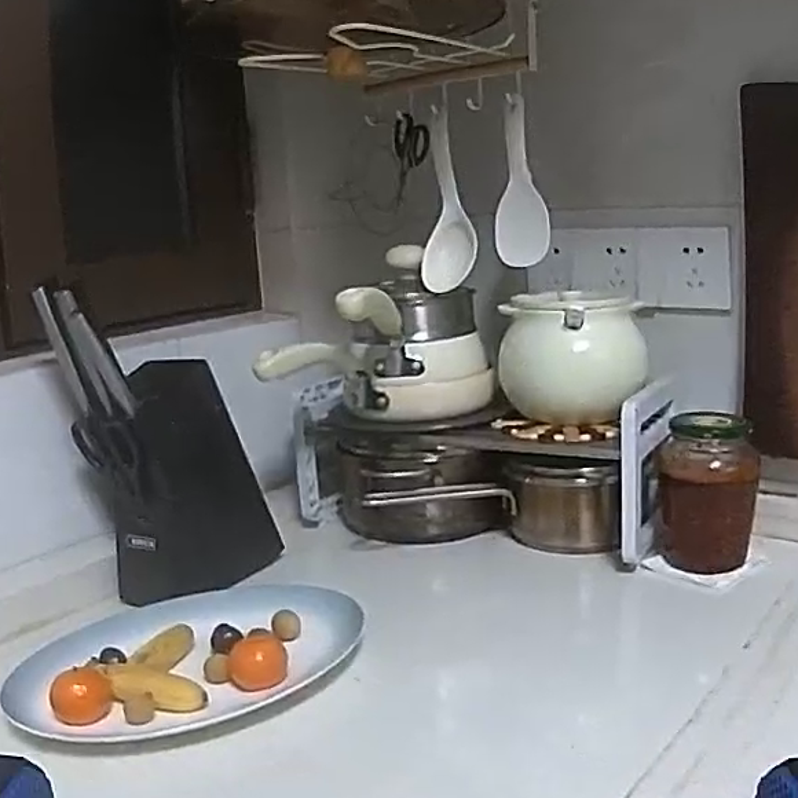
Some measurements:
**Pushing the black knife block at (196,527) away from the jar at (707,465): right or left, camera view?**
left

**Would it be false to say the jar is to the right of the black knife block at (196,527) from the camera's view?**
no

